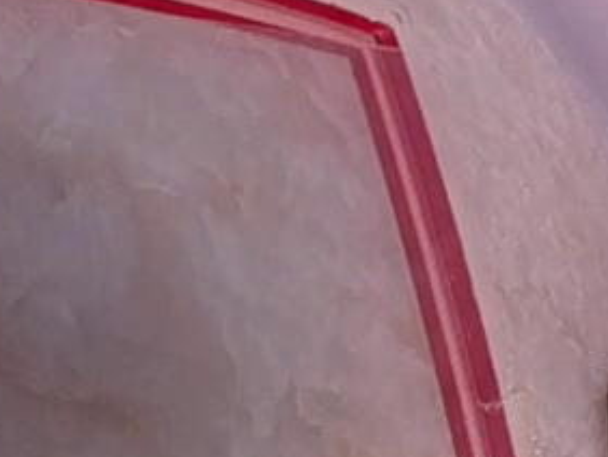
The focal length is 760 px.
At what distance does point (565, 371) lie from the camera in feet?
1.145

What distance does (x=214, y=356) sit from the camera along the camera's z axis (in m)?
0.191

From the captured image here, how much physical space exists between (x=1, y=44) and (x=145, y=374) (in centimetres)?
8.8

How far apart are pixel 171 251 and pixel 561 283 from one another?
0.249 meters

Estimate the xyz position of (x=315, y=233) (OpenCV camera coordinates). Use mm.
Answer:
(4, 2, 237)

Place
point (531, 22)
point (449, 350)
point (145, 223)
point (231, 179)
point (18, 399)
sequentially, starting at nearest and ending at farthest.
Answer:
point (18, 399)
point (145, 223)
point (231, 179)
point (449, 350)
point (531, 22)

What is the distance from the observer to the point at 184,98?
214 mm

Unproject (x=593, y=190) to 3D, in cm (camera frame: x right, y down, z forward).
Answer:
(18.7, -2.6, 46.8)

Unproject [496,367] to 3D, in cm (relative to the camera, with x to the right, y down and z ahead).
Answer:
(6.7, 4.7, 25.5)

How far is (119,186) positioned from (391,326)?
10.8 centimetres

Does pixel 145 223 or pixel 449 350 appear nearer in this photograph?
pixel 145 223

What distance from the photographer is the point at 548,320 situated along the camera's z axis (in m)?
0.350

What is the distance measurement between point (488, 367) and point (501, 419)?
1.9cm

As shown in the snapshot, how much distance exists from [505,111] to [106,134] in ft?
0.850

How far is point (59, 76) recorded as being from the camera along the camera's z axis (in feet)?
0.600

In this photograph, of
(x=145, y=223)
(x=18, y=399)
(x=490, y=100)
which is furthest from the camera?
(x=490, y=100)

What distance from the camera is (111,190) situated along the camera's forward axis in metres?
0.184

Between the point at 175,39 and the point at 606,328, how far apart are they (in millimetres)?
304

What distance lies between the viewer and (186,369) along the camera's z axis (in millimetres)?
182

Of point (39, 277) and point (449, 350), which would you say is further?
point (449, 350)

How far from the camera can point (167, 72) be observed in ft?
0.697

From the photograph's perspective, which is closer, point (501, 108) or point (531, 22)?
point (501, 108)

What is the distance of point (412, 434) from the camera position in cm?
24.2
